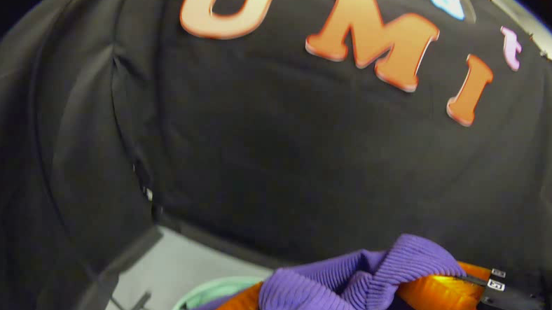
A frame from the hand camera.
Depth reading at point (467, 189), in inches? Format: JSON Answer: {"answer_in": 22.3}
Of point (193, 175) and point (228, 46), which sits deeper in the scene? Format: JSON Answer: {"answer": "point (193, 175)"}
What's the range from the camera to point (447, 160), in inches? Format: JSON Answer: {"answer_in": 23.9}
distance camera point (173, 262)
Give it in inches. Format: JSON Answer: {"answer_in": 28.7}
how far is it point (262, 55) to point (467, 189)
Give it in inches. Format: JSON Answer: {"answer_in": 32.7}
From the camera, how far is point (262, 55), in inches? Format: JSON Answer: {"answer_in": 22.5}
How far from the camera would you say point (192, 50) is, in inches? Format: JSON Answer: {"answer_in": 22.9}
How far apart, point to point, are point (173, 262) and point (193, 175), in inches? Format: JSON Answer: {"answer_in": 16.1}
